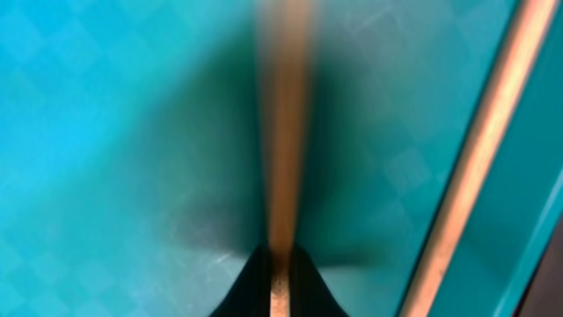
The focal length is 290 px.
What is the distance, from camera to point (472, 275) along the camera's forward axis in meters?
0.088

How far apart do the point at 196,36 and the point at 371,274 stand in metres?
0.092

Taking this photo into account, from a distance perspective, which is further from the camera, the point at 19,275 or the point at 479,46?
the point at 19,275

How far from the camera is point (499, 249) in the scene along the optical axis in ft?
0.274

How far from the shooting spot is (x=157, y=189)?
90 millimetres

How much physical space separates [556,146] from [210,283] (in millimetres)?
109

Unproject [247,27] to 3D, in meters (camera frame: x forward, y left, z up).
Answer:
(0.077, 0.009, 0.035)

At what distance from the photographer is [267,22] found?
77mm

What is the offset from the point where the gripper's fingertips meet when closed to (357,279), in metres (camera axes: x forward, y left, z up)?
(0.001, -0.027, -0.006)

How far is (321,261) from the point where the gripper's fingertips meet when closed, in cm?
1.4

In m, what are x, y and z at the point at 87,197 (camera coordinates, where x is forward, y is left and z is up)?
(0.091, 0.062, -0.013)

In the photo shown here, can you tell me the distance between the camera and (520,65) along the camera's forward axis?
0.244 ft

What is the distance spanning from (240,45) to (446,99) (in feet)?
0.196

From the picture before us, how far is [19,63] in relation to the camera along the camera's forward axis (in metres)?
0.082

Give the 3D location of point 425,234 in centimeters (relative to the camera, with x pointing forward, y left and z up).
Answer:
(9.0, -4.7, -2.5)

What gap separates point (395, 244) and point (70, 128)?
0.108m

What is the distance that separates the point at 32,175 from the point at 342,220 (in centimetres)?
10.0

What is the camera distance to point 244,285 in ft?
0.218

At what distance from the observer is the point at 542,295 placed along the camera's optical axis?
3.49 inches

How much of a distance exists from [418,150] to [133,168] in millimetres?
87

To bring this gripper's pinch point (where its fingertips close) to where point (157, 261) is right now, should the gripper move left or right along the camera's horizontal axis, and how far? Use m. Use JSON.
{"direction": "left", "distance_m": 0.041}

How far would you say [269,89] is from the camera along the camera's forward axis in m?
0.081
